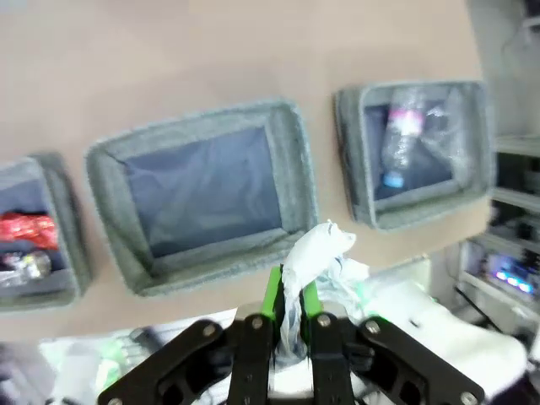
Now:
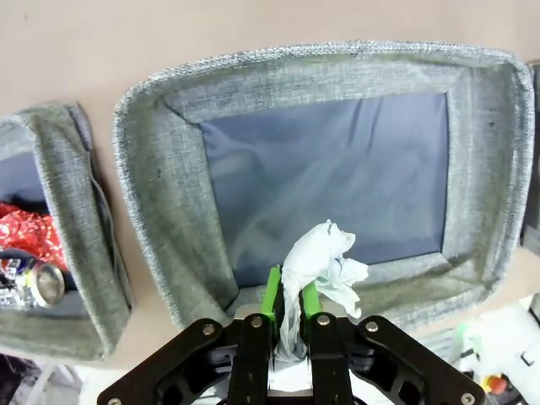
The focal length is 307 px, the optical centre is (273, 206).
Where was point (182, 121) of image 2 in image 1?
[115, 160]
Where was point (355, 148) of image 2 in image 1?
[210, 167]
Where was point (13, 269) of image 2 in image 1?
[17, 258]
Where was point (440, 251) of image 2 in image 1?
[281, 227]
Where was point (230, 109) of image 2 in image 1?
[139, 152]
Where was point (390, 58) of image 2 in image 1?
[223, 114]
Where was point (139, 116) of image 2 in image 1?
[93, 158]
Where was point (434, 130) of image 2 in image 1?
[260, 150]
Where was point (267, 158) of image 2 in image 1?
[161, 177]
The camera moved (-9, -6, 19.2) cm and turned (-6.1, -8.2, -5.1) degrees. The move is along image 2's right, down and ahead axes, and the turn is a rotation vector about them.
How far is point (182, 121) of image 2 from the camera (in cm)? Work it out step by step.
Same point in image 1: (115, 160)
Lens distortion: too large to triangulate
Depth by eye ≈ 21.8 cm
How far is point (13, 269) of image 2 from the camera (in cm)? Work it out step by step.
Same point in image 1: (17, 258)
Lens distortion: too large to triangulate
Depth by eye ≈ 24.1 cm
